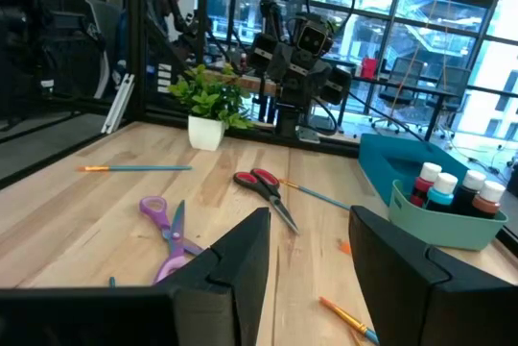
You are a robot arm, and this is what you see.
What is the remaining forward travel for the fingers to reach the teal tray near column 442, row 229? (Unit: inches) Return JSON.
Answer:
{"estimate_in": 11.2}
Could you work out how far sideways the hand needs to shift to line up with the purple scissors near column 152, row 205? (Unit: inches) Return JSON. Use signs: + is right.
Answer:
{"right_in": -7.7}
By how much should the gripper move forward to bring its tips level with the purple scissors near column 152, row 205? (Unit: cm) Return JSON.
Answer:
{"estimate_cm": 28.9}
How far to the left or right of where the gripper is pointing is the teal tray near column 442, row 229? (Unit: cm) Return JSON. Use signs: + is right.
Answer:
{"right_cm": 20.7}
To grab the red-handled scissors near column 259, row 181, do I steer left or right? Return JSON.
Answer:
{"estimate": "left"}
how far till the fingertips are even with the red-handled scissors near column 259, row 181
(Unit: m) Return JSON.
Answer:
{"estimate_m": 0.401}
